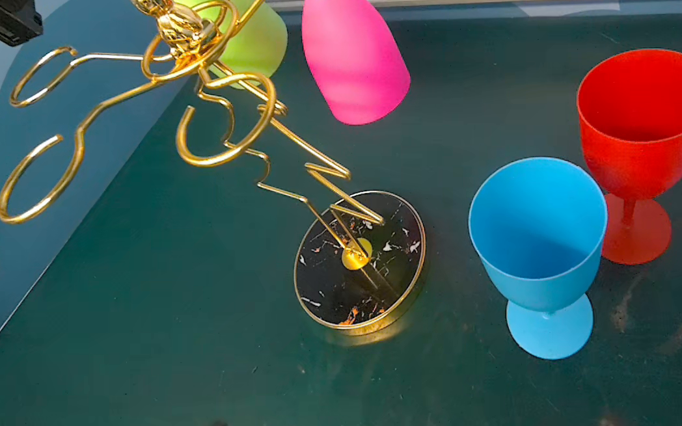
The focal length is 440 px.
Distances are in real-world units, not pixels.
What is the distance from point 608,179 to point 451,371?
8.28 inches

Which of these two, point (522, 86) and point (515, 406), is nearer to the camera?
point (515, 406)

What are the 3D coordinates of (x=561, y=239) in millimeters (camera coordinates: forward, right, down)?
(310, 167, 18)

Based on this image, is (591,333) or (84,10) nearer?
(591,333)

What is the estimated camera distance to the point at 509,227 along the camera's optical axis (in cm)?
30.8

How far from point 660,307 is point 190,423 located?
18.70 inches

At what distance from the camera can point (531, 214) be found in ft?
1.008

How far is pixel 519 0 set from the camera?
0.573m

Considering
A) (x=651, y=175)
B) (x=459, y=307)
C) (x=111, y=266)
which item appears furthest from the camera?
(x=111, y=266)

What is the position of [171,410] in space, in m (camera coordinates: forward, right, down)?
(0.526, -0.179, 0.200)

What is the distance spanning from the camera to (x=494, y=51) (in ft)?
1.904

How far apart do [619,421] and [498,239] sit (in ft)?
0.566

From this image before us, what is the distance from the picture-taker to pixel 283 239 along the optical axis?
1.899 feet

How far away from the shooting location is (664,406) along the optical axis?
313 mm

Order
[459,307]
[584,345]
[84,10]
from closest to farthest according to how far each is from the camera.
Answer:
[584,345]
[459,307]
[84,10]

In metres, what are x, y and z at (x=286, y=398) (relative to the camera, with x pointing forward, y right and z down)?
(0.468, -0.050, 0.174)

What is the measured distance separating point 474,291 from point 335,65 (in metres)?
0.242

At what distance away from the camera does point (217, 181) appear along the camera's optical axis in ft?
2.297

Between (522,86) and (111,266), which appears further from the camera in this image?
(111,266)

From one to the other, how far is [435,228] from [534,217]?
7.09 inches

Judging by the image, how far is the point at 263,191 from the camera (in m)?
0.641

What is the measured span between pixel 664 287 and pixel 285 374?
373mm

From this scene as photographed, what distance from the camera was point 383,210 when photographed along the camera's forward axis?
50.7cm
